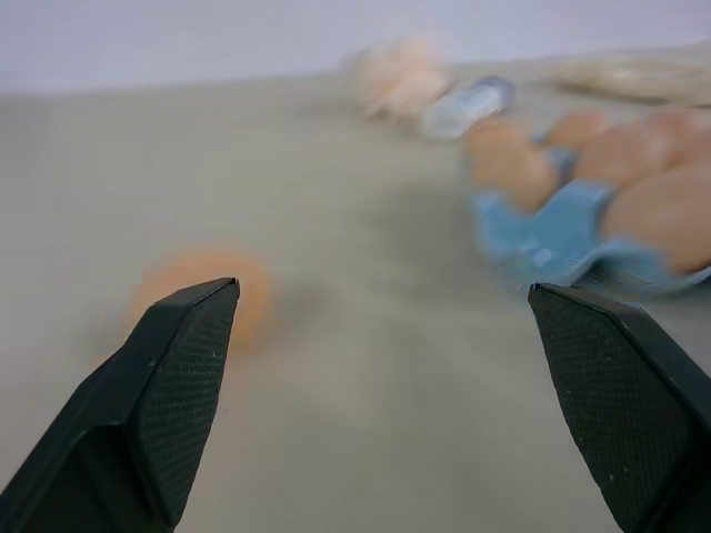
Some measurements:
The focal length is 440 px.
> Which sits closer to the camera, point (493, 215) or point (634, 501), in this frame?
point (634, 501)
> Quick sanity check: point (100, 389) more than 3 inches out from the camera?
nope
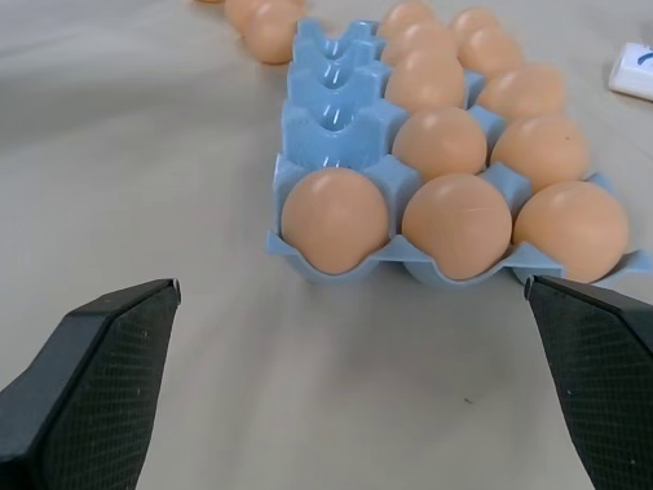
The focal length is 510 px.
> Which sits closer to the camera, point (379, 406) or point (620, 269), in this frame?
point (379, 406)
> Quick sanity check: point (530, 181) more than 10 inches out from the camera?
nope
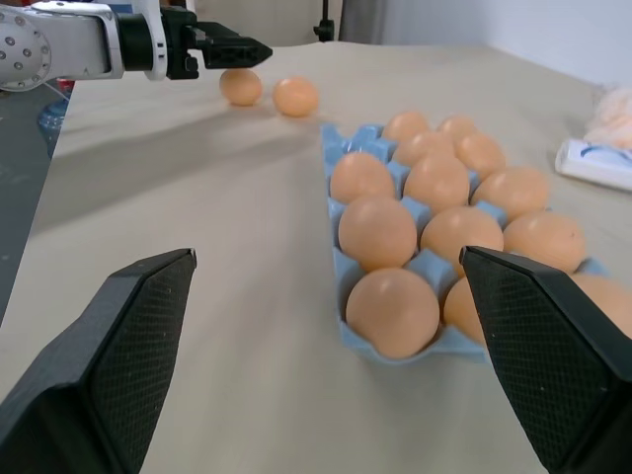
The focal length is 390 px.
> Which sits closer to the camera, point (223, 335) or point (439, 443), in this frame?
point (439, 443)
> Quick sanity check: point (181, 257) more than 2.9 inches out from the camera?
yep
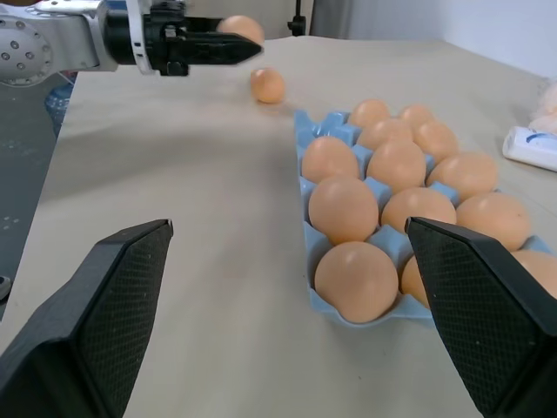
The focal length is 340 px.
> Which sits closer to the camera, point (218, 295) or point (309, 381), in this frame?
point (309, 381)
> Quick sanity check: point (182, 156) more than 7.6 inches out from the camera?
yep
